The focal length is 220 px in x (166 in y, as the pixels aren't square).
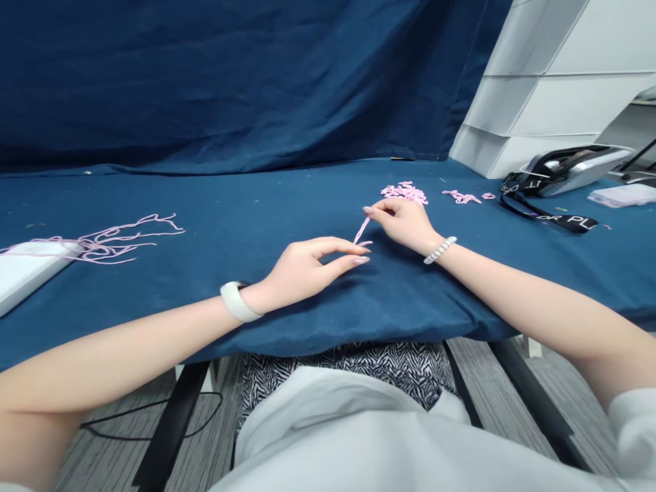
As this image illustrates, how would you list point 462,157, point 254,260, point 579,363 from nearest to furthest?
point 579,363 → point 254,260 → point 462,157

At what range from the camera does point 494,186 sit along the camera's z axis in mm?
493

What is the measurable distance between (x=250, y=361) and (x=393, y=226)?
421mm

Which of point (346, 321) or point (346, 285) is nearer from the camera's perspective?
point (346, 321)

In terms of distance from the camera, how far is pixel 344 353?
14.69 inches

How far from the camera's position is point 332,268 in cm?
22.4

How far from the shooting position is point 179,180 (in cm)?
62.3

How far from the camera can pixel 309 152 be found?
2.067 feet

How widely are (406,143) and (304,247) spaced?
650 mm

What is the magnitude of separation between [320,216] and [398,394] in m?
0.393

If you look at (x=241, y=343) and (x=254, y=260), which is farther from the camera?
(x=254, y=260)

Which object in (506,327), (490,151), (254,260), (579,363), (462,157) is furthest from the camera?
(462,157)

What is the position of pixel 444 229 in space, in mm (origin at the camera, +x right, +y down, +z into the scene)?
(218, -41, 383)

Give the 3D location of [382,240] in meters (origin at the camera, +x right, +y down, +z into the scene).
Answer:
(0.089, -0.011, 0.341)

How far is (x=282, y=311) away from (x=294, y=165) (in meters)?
0.590

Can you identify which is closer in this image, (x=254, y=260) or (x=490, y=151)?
(x=254, y=260)

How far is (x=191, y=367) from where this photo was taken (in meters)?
0.319

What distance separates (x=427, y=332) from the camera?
234 millimetres

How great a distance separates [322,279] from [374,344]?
0.292 meters

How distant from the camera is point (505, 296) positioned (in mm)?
214

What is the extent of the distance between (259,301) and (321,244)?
0.096 meters

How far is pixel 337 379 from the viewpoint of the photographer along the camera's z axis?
32.2 cm

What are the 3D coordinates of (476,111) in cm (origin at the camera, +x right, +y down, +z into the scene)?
(38.5, -46.0, 52.3)
